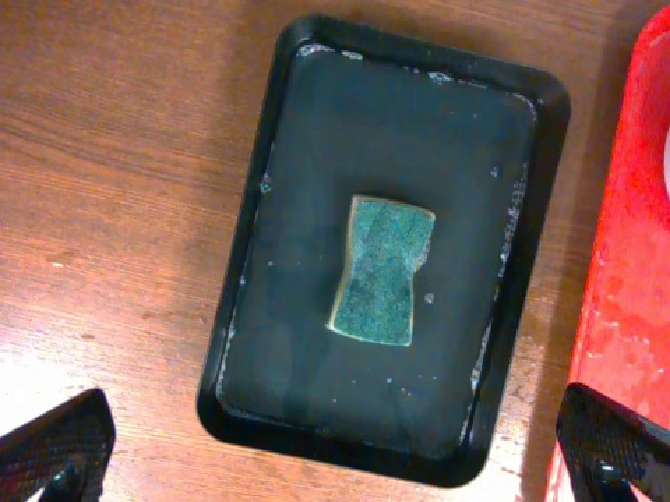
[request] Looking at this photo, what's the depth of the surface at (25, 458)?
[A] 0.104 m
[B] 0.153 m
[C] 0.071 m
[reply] C
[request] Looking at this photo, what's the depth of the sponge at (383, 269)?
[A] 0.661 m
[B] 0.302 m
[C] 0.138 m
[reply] B
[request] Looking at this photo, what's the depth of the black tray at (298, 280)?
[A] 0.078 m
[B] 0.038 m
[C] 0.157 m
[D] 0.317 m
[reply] D
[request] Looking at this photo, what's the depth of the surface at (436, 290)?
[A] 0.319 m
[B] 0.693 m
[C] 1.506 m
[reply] A
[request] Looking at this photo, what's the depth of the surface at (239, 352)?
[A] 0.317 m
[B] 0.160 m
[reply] A
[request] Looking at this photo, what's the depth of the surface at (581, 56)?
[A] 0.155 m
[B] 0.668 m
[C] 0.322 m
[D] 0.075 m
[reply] C
